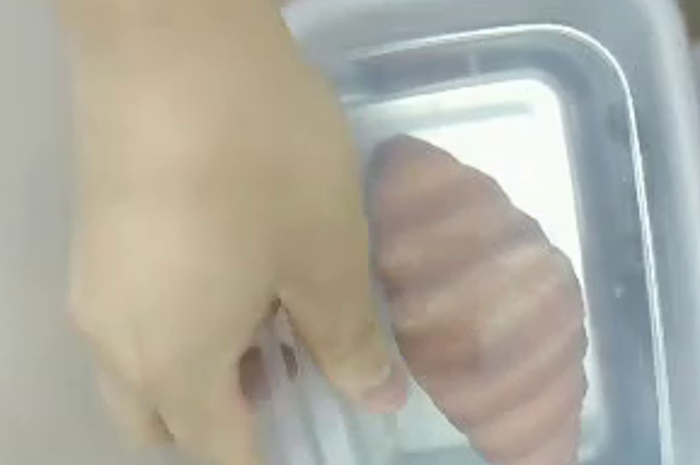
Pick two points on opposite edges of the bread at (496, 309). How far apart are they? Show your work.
True size ~ 6.0 cm
Opposite edges: (399, 338), (578, 285)
Apparent size = sqrt((578 - 399)**2 + (338 - 285)**2) = 187 px
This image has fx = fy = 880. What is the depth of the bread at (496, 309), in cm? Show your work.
Depth = focal length * true size / apparent size = 880 * 6.0 / 187 = 28.2 cm
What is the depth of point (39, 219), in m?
0.331
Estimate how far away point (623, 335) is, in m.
0.288
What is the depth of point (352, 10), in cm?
23.1
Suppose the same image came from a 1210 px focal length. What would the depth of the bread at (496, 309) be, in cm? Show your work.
Depth = focal length * true size / apparent size = 1210 * 6.0 / 187 = 38.8 cm
